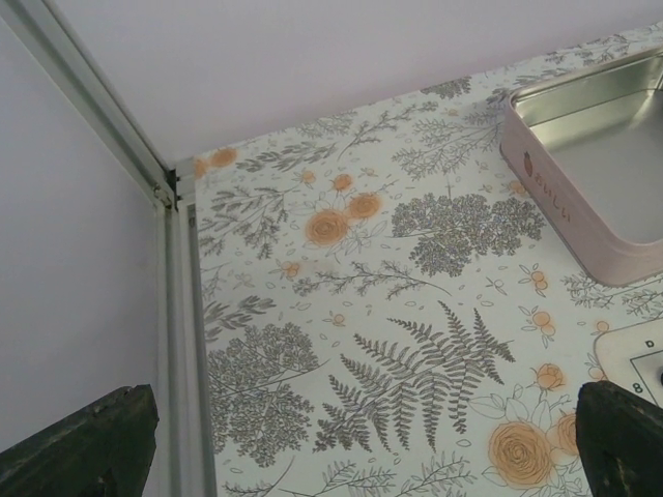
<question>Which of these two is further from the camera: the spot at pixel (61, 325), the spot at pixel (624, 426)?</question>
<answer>spot at pixel (61, 325)</answer>
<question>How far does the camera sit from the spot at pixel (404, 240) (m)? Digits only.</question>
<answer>0.392</answer>
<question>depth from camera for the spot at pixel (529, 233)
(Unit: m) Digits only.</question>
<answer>0.371</answer>
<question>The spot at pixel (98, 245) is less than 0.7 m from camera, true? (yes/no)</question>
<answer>yes</answer>
